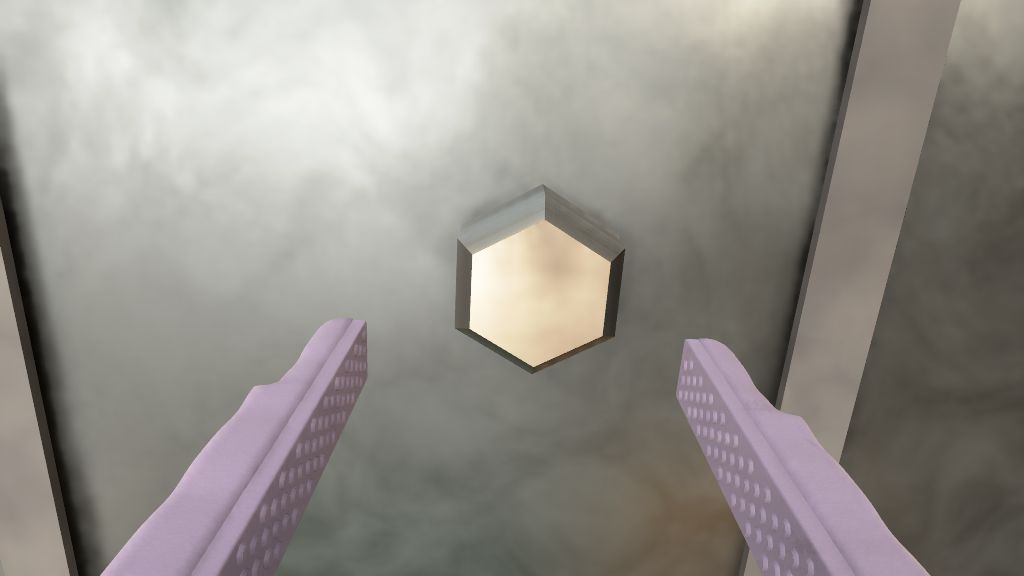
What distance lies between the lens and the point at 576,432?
0.926 feet

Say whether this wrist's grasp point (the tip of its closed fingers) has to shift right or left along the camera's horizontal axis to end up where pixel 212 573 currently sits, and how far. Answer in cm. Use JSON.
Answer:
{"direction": "left", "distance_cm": 4.1}

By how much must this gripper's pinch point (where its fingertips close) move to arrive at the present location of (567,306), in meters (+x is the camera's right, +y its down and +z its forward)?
(0.017, -0.012, 0.064)

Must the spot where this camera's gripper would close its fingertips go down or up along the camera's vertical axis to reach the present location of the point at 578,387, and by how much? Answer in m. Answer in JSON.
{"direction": "down", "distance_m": 0.024}

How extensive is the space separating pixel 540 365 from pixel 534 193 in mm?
64

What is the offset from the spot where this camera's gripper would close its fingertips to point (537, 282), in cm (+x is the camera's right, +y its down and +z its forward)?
(0.6, -2.0, 6.1)

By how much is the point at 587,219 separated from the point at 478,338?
60 millimetres

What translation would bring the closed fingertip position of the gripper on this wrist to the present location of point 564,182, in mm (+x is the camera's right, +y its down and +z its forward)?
(17, -59, 79)

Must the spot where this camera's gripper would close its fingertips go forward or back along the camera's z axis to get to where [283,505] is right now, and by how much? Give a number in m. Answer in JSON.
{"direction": "back", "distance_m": 0.062}

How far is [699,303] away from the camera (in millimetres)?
262

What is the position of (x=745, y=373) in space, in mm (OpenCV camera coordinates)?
(54, 20, 147)

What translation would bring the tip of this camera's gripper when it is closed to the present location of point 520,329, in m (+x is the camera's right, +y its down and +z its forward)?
(0.000, -0.003, 0.067)

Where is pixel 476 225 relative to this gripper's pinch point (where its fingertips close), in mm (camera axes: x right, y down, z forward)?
(-16, -41, 68)

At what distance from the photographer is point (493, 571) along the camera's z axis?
307 mm

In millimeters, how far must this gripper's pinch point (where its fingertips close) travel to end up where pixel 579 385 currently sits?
113

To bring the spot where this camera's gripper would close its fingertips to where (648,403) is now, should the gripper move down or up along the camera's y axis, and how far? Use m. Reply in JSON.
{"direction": "down", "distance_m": 0.032}

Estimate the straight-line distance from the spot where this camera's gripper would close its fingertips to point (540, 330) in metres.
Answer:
0.067

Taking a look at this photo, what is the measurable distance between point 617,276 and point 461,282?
57 millimetres

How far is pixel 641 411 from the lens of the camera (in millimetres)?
279

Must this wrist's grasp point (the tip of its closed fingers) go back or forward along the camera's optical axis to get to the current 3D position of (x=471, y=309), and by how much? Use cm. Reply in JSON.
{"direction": "forward", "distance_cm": 6.4}
